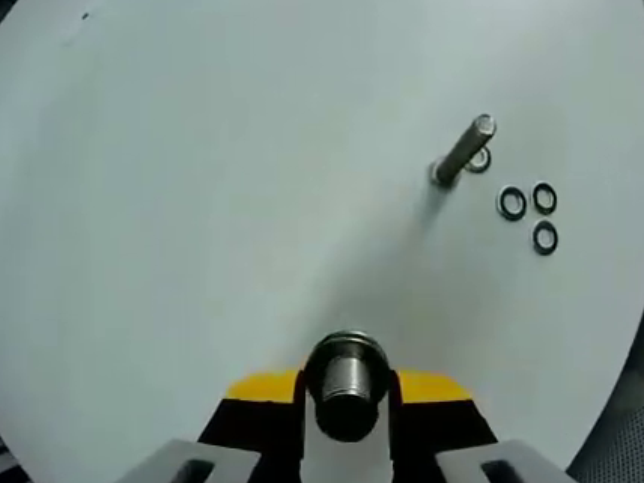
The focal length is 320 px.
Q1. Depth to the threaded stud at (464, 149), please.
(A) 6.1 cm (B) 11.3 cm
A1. B

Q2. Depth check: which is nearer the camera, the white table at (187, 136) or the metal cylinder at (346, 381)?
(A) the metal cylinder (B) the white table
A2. A

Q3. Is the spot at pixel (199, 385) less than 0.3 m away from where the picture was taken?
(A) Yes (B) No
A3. A

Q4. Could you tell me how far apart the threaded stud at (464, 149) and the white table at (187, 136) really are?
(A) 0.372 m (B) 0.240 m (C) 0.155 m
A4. C

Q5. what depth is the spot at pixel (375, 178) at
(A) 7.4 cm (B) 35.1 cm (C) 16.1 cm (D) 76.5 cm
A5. C

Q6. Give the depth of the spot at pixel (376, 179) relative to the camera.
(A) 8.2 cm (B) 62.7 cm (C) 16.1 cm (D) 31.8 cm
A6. C

